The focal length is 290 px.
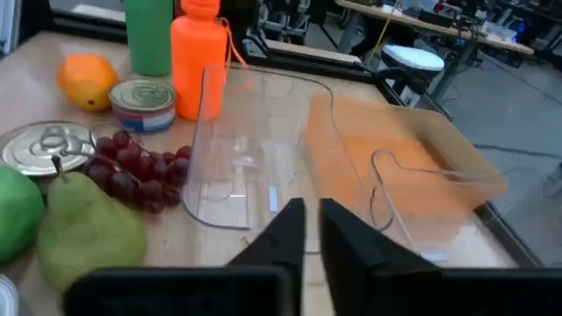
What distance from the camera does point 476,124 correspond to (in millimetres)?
2753

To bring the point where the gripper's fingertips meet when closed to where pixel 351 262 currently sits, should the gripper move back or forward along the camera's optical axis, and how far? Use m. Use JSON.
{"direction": "back", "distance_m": 0.041}

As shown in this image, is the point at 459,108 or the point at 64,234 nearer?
the point at 64,234

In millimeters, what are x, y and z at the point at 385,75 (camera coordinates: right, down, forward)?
(264, -210, 717)

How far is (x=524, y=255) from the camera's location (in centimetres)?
37.1

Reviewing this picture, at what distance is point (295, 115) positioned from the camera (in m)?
0.52

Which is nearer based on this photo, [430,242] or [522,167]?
[430,242]

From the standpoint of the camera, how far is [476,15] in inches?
106.80

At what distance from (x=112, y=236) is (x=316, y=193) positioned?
24.4cm

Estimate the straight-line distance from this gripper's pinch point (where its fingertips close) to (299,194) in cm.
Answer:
26.7

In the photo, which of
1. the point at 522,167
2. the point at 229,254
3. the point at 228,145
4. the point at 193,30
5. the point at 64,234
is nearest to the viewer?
the point at 64,234

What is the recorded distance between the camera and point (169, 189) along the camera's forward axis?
1.012 ft

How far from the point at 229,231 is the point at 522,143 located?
3328 millimetres

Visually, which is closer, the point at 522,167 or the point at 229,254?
the point at 229,254

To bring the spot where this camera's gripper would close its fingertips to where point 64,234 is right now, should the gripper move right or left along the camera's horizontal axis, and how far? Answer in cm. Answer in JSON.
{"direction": "left", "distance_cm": 16.2}

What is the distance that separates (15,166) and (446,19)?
2744 millimetres

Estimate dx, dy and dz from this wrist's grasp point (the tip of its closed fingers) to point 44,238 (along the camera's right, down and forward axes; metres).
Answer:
(-0.178, 0.038, 0.088)

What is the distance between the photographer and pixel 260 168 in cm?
39.4

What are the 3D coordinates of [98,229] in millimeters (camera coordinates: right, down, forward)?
(-135, 52, 207)

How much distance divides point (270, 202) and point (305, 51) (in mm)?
551

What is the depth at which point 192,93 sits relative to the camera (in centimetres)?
40.4

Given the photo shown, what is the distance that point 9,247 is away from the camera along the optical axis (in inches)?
8.45

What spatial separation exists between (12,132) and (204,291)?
1.403 ft

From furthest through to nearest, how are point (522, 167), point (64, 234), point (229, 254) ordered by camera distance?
point (522, 167), point (229, 254), point (64, 234)

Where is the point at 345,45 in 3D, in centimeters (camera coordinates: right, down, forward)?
(57.3, -102.0, 254.2)

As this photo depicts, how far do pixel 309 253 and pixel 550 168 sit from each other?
3.07m

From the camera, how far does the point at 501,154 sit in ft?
7.79
